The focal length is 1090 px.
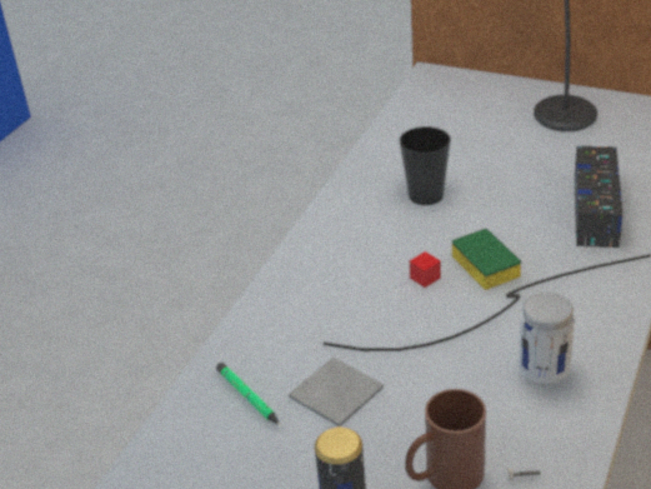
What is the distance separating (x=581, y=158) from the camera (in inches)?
68.05

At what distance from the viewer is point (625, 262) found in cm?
160.6

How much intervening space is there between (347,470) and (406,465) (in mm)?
100

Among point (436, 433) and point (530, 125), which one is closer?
point (436, 433)

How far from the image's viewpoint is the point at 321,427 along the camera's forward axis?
1389 millimetres

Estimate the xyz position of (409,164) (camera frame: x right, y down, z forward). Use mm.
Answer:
(133, -127, 1720)

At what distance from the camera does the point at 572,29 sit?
78.21 inches

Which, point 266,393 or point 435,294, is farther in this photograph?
point 435,294

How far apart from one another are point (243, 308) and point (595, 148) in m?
0.63

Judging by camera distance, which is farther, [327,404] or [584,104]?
[584,104]

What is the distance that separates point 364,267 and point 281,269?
12.5cm

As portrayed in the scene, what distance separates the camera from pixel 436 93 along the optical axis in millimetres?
2061

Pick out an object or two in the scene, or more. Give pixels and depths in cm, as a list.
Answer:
- cup [425,165]: 170.7 cm
- marker [248,393]: 142.9 cm
- tile [336,392]: 142.7 cm

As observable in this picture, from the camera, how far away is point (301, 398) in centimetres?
142.3

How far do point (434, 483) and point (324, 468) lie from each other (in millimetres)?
177

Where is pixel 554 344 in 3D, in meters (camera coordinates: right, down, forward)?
(0.291, 0.128, 1.369)

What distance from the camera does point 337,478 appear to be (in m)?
1.18

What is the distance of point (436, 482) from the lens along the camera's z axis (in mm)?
1284
